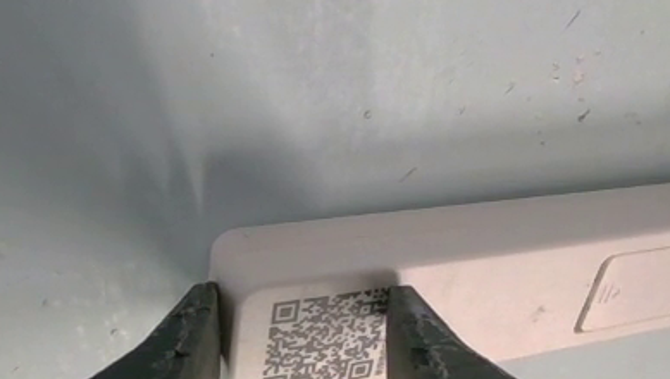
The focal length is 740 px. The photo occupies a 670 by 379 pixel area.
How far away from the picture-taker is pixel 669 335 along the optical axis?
250 millimetres

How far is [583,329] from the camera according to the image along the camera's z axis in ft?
0.602

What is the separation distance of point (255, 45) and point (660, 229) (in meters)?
0.106

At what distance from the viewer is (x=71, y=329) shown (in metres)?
0.147

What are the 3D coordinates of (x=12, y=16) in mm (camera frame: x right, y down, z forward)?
(-48, -26, 110)

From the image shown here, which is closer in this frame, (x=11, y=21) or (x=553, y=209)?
(x=11, y=21)

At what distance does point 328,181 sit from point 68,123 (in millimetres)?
53

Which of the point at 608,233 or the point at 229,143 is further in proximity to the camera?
the point at 608,233

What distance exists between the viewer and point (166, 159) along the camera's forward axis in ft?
0.441

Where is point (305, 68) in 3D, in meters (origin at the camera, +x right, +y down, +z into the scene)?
(-0.005, -0.022, 0.135)

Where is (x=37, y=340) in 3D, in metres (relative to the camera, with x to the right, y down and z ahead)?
(-0.059, 0.030, 0.145)

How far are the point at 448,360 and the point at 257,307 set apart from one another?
0.152ft

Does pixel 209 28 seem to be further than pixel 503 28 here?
No

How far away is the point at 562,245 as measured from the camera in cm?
16.2

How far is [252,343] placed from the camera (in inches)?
5.56

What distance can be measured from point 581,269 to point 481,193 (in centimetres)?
2.8

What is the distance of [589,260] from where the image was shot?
16.8 cm

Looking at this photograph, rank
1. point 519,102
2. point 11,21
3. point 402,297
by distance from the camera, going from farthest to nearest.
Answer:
point 519,102, point 402,297, point 11,21

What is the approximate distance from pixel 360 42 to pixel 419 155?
0.032m

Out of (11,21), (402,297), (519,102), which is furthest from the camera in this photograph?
(519,102)

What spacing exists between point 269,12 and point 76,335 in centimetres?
7.6

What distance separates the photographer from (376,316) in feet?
0.492

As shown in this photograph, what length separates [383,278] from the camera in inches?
5.69
